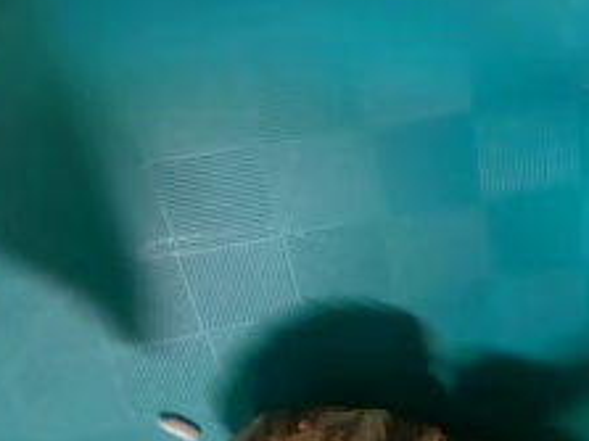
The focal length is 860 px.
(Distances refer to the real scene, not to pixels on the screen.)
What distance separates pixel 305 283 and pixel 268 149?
20 mm

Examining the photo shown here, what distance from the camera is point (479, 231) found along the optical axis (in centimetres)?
10.8

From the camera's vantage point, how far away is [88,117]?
0.10 metres

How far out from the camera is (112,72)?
97 mm

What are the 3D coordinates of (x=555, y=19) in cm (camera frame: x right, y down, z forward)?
(2.9, -2.3, 9.3)

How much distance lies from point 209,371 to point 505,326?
0.04 m

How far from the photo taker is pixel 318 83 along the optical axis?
9.8cm

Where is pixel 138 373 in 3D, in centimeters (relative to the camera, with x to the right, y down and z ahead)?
(-2.0, 2.0, 11.9)

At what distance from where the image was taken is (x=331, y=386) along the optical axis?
121 millimetres

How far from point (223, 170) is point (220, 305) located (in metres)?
0.02

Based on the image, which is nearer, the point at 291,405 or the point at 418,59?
the point at 418,59

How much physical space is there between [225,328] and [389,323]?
21 mm

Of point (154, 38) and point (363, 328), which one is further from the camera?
point (363, 328)

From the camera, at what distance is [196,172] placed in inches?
4.07

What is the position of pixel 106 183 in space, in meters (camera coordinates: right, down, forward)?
(-0.021, -0.004, 0.104)

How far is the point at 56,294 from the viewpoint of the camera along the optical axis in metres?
0.11

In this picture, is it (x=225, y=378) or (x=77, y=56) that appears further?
(x=225, y=378)

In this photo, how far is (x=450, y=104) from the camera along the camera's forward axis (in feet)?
0.32

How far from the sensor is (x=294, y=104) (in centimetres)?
9.9

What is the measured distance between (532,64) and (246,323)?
0.05 meters

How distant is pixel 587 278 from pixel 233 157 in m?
0.05
